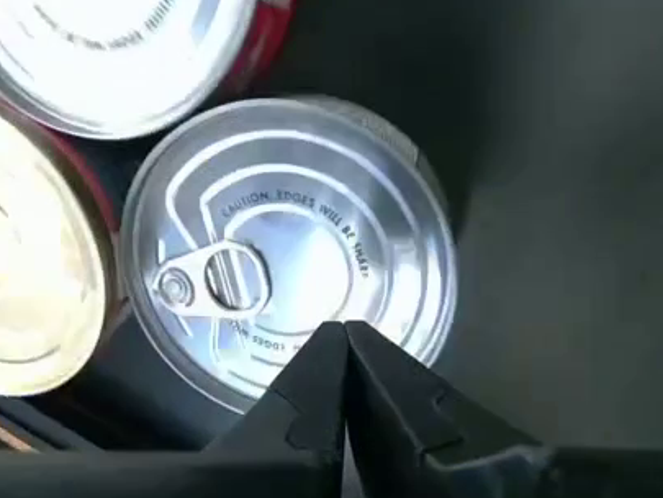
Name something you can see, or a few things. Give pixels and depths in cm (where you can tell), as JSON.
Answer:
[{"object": "silver pull-tab can", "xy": [288, 267]}, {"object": "red-sided can", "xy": [100, 30], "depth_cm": 11.2}]

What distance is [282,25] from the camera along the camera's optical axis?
0.134 meters

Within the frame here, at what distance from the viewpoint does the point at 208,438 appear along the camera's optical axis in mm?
197

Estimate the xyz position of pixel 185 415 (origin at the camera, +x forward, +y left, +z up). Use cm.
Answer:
(19.5, 5.5, -6.2)

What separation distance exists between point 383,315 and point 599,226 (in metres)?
0.065

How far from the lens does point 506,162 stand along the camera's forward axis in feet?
0.465

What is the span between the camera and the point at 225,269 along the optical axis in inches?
4.93

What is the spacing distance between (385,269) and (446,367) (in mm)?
62

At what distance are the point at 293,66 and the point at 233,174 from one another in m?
0.044

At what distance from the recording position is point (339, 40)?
13.9cm

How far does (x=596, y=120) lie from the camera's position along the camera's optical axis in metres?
0.134

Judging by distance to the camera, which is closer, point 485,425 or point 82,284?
point 485,425

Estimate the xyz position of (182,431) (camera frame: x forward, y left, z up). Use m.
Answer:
(0.198, 0.057, -0.070)

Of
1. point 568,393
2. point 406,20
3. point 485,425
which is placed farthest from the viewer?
point 568,393

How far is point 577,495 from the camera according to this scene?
0.036 metres

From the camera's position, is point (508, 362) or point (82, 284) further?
point (508, 362)

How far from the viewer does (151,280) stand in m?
0.129

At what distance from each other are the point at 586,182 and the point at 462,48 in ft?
0.153
